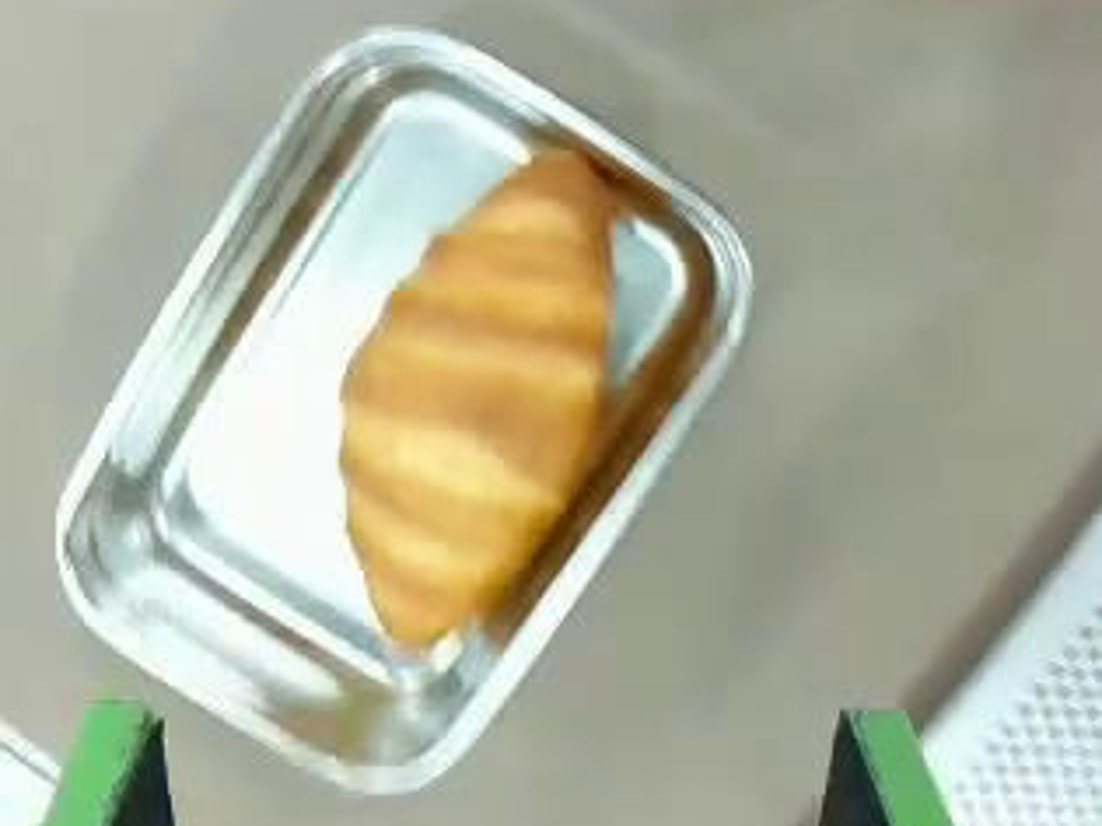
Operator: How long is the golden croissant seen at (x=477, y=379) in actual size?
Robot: 5.0 inches
